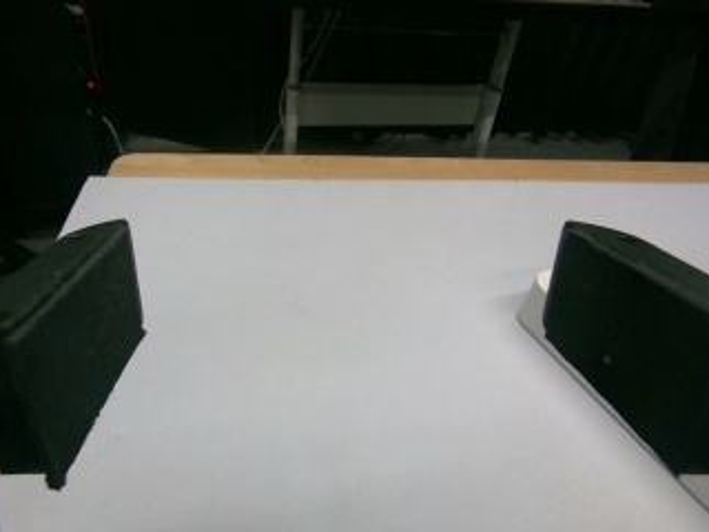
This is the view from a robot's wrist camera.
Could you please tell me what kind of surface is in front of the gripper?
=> A white-covered tabletop
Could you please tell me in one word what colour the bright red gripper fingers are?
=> Black
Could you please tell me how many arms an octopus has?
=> An octopus has eight arms.
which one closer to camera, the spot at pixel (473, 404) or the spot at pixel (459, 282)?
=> spot at pixel (473, 404)
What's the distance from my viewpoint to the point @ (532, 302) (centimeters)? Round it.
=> 31
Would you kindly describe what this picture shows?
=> Two dark gripper fingers are held open over a white surface with a wood-coloured edge, with a white object partly hidden behind the right finger and a dark area in the background.
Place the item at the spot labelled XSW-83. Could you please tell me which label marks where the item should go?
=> The item should go at the spot labelled XSW-83.
